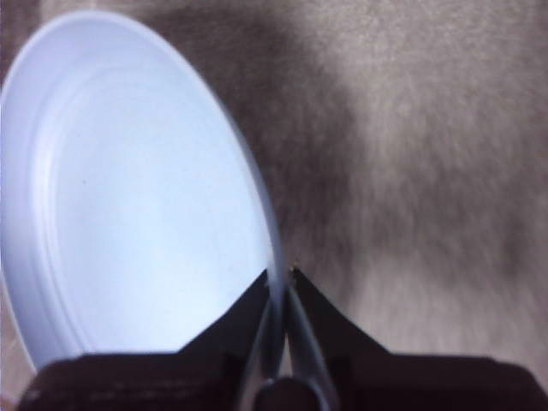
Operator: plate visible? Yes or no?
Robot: Yes
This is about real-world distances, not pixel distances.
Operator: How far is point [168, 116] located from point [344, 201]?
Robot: 8.0 centimetres
